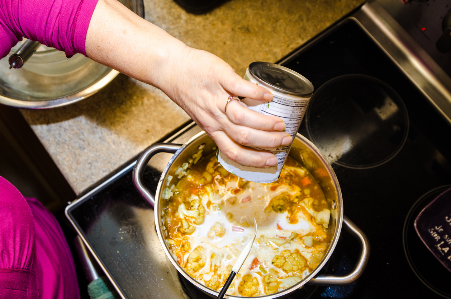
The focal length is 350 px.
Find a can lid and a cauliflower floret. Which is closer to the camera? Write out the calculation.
Can lid: pixel (281, 78), depth ≈ 37.4 cm
Cauliflower floret: pixel (290, 262), depth ≈ 48.8 cm
Compare the depths: 37.4 < 48.8
Closer: can lid
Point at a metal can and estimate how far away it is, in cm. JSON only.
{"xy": [280, 106], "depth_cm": 34.6}
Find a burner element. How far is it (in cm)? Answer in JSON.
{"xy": [357, 121], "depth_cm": 54.8}
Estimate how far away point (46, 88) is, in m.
0.531
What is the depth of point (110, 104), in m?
0.555
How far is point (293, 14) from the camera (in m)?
0.589
